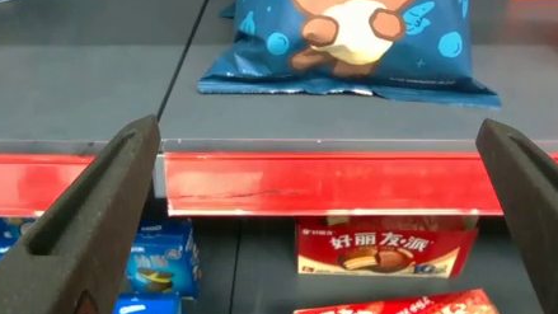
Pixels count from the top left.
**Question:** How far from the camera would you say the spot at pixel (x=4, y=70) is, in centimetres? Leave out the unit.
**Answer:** 33.8

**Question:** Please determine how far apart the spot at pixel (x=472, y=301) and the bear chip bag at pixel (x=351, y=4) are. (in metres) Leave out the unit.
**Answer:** 0.410

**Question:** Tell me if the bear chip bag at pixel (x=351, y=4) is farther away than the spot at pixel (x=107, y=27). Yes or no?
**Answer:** No.

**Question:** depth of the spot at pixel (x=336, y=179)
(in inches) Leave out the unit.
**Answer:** 10.3

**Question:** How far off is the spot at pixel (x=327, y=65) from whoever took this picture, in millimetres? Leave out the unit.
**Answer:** 290

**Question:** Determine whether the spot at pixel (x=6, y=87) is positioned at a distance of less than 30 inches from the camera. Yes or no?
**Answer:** Yes.

